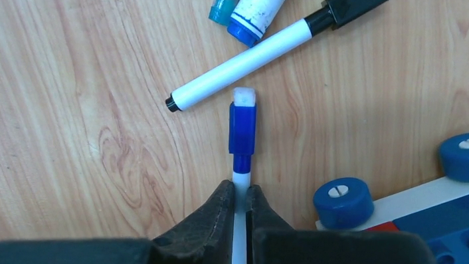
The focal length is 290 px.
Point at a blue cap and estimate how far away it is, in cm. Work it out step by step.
Pixel: (238, 30)
Edges: (229, 24), (255, 42)
Apparent size = √((255 − 229)² + (42 − 24)²) = 32 px
Actual size ≈ 1.3 cm
Distance = focal length × actual size ÷ apparent size = 290 × 1.3 ÷ 32 = 11.8 cm
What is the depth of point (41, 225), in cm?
16.0
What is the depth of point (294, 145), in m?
0.144
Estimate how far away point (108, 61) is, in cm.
13.2
